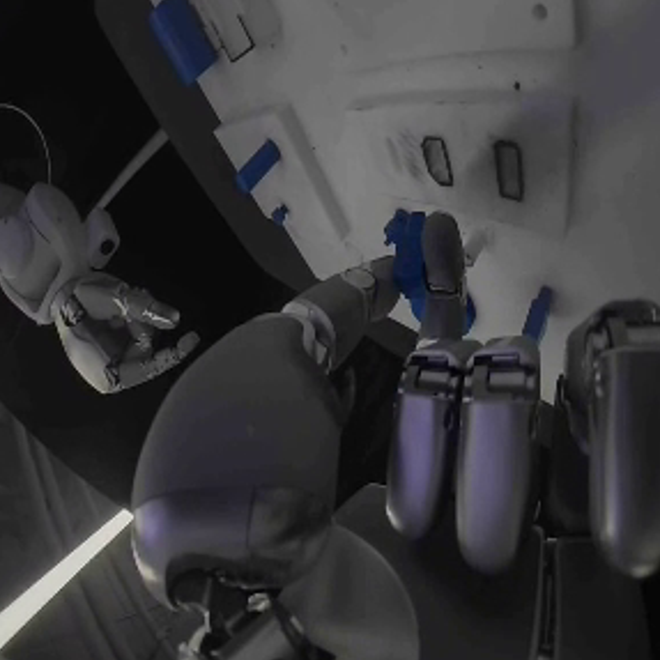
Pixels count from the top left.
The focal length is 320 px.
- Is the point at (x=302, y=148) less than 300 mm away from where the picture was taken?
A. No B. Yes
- B
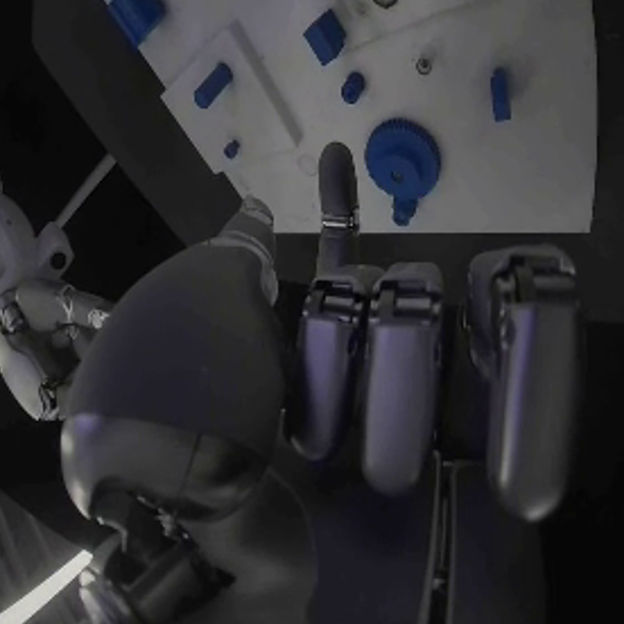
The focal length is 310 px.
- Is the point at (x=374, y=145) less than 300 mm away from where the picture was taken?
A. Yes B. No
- A
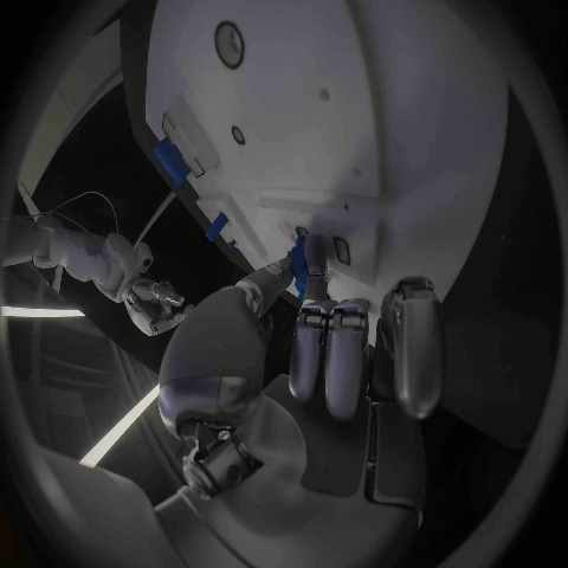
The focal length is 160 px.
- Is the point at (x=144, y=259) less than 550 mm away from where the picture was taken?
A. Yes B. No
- A
